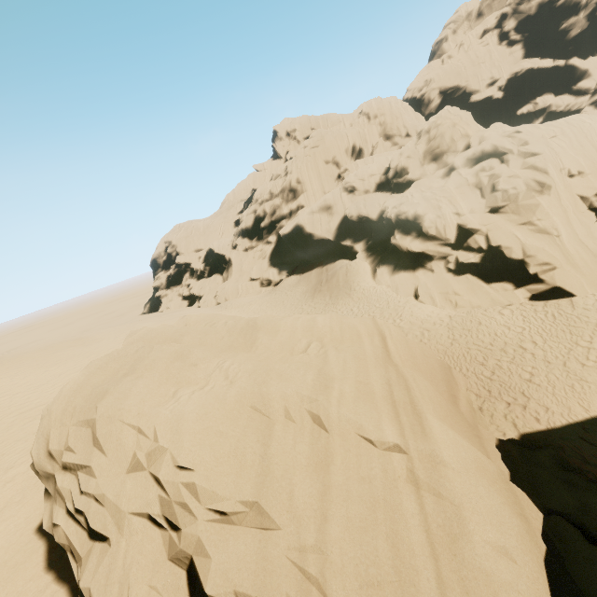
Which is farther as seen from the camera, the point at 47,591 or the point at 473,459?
the point at 47,591

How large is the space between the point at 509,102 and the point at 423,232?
54.2 metres

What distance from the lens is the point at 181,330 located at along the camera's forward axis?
323 inches

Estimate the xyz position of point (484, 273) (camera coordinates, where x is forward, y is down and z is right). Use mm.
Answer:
(17906, -1483, 11163)

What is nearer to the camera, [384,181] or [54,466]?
[54,466]

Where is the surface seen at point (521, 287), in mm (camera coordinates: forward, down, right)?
(15570, -560, 11653)

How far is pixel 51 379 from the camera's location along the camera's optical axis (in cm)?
1516

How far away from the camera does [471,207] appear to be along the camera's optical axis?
20047mm

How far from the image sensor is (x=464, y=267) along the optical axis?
62.3ft

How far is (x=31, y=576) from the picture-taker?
628 centimetres

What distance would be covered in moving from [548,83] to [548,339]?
6467 cm

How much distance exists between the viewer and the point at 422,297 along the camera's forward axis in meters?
19.3

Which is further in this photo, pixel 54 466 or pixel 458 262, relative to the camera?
pixel 458 262

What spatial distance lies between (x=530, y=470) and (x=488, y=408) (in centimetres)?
307

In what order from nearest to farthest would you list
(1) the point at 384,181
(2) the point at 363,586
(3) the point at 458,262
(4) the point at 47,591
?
1. (2) the point at 363,586
2. (4) the point at 47,591
3. (3) the point at 458,262
4. (1) the point at 384,181

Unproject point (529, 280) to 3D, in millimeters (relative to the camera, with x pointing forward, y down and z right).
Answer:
(15500, -945, 11988)

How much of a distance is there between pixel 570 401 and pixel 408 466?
910cm

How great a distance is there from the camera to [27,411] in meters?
12.1

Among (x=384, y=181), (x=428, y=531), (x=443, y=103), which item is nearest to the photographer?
(x=428, y=531)

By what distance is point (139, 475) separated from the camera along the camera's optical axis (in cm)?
469

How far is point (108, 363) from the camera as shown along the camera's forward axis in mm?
6496

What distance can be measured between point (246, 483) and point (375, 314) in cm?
1634

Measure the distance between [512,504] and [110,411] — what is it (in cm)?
643
